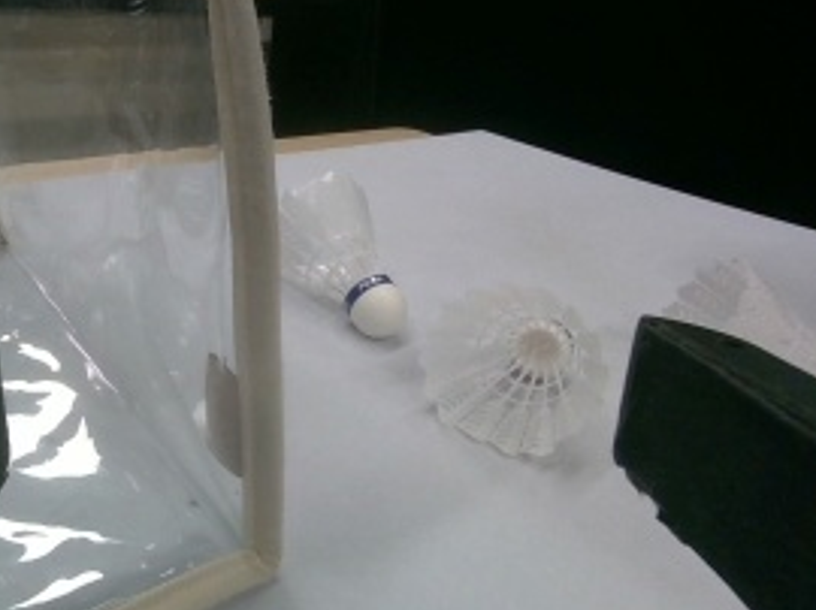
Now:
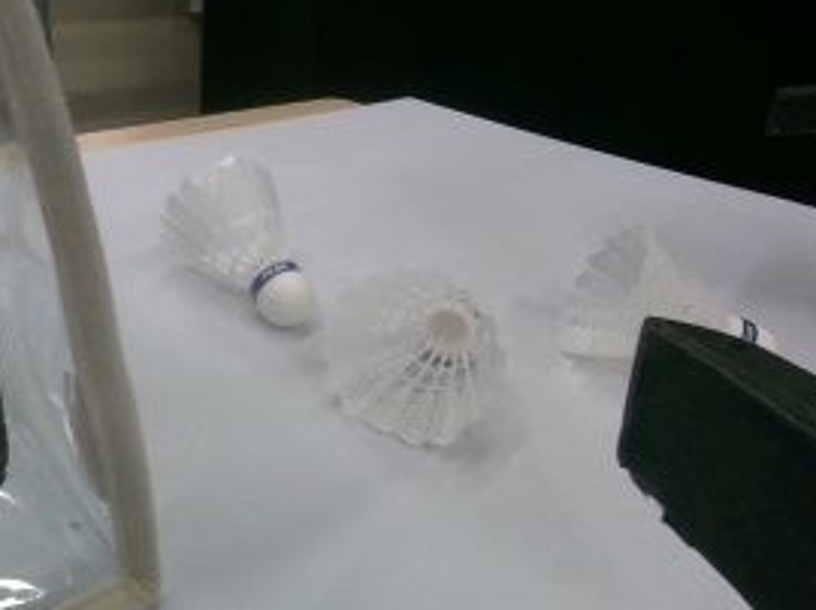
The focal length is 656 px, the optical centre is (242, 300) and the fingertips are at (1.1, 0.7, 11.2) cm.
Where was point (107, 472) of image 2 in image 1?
[246, 448]
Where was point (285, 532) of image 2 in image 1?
[391, 525]
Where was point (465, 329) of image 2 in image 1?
[558, 348]
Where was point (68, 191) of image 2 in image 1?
[259, 180]
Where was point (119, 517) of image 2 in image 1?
[251, 492]
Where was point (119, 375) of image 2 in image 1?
[273, 354]
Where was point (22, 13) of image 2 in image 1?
[248, 21]
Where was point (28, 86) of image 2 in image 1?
[239, 84]
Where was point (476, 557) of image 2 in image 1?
[576, 562]
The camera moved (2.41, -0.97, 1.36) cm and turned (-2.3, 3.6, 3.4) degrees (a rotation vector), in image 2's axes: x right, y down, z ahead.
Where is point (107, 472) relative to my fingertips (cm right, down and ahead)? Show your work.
Same point in image 1: (246, 448)
Lens distortion: small
Corrected for the turn = (246, 448) rotated by (2.3, -3.6, -3.4) degrees = (213, 421)
Disparity in x = 213 - 107 = 106 px
Pixels from centre = 213 - 242 = -29 px
Depth = (focal length · move right - pixels from centre · move ahead) / disparity = (656 · 2.41 - (-29) · 1.36) / 106 = (1580.96 - (-39.44)) / 106 = 1620.4 / 106 = 15.3 cm
Right of the camera = (x - centre x) · depth / focal length = (107 - 242) · 15.3 / 656 = -3.1 cm
Down from the camera = (y - centre y) · depth / focal length = (472 - 300) · 15.3 / 656 = 4.0 cm
Offset = (right, down, depth) - fingertips = (-3.1, 4.0, 15.3) - (1.1, 0.7, 11.2) = (-4.2, 3.3, 4.1) cm
Between the fingers? no
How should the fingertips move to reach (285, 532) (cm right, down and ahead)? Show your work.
Same point in image 1: (391, 525)
Lens distortion: small
Corrected for the turn = (391, 525) rotated by (2.3, -3.6, -3.4) degrees = (359, 486)
Disparity in x = 359 - 285 = 74 px
Pixels from centre = 359 - 242 = 117 px
Depth = (focal length · move right - pixels from centre · move ahead) / disparity = (656 · 2.41 - 117 · 1.36) / 74 = (1580.96 - 159.12) / 74 = 1421.84 / 74 = 19.2 cm
Right of the camera = (x - centre x) · depth / focal length = (285 - 242) · 19.2 / 656 = 1.3 cm
Down from the camera = (y - centre y) · depth / focal length = (532 - 300) · 19.2 / 656 = 6.8 cm
Offset = (right, down, depth) - fingertips = (1.3, 6.8, 19.2) - (1.1, 0.7, 11.2) = (0.2, 6.1, 8.0) cm
Between the fingers? no
